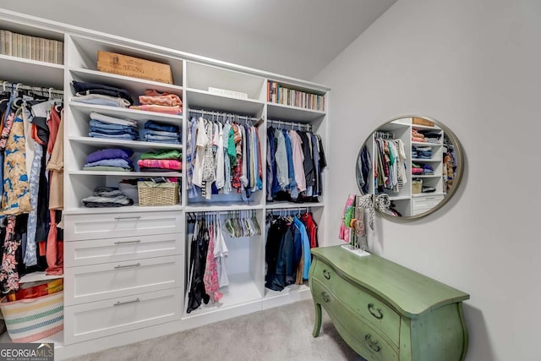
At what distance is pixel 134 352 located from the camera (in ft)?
4.37

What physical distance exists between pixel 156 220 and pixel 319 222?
1.64 m

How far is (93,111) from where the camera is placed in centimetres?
141

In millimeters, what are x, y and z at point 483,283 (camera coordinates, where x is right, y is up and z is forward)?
(1076, -522, 930)

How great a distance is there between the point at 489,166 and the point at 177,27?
2366mm

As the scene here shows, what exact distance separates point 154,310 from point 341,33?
9.33 ft

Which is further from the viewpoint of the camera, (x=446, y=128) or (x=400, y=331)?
(x=446, y=128)

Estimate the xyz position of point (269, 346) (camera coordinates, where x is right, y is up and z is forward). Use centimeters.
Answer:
(-1, -126, 139)

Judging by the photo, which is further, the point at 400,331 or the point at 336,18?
the point at 336,18

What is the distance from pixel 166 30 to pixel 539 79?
238 cm

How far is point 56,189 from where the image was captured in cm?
133

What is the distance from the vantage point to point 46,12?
1406 mm

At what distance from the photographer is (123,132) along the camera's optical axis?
58.5 inches

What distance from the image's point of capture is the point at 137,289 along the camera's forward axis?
1.42m

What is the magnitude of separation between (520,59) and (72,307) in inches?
116

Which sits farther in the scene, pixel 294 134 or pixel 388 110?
pixel 294 134

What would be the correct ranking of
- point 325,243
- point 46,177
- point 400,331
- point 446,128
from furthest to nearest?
point 325,243 > point 46,177 > point 446,128 > point 400,331

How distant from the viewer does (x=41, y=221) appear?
4.43ft

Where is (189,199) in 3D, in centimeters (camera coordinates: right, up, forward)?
(-88, -21, 199)

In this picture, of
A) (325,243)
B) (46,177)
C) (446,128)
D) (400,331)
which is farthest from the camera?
(325,243)

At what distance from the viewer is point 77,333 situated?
4.28 feet

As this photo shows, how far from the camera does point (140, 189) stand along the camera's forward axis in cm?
147

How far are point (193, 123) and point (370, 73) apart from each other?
1.59 meters
